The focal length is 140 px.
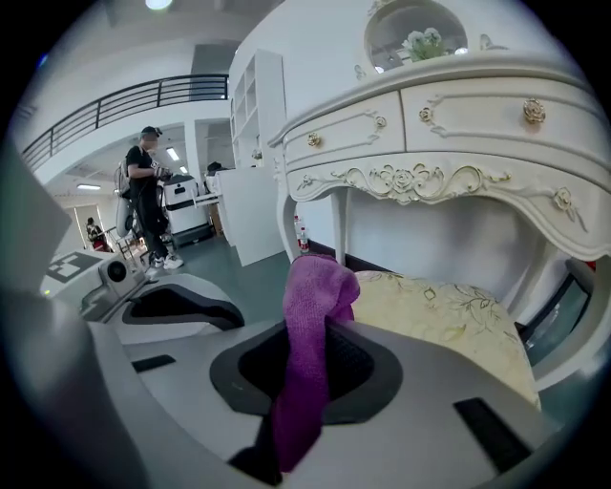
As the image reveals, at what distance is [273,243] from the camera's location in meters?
1.275

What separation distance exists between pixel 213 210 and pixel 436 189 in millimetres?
2328

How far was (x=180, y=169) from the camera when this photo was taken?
224.8cm

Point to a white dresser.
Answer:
(449,124)

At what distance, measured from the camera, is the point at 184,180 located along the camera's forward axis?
174.8 cm

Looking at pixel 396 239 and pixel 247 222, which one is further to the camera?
pixel 247 222

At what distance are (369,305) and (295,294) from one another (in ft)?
0.339

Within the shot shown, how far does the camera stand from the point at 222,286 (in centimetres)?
98.0

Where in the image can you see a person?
(145, 196)

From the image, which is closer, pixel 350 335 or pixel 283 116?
pixel 350 335

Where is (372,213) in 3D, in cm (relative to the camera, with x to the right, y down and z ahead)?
(34.6, -16.9, 71.7)

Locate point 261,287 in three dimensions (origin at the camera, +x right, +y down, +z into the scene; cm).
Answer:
(-31.4, 28.9, 92.9)

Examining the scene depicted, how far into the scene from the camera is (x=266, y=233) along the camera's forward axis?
120.9 cm

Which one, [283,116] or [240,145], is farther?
[240,145]

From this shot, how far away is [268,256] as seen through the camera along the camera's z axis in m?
1.290

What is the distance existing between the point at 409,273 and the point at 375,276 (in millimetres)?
617

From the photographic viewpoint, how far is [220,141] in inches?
109.66

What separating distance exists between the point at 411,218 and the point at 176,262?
7.063 feet

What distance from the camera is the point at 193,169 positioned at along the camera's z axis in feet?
7.472
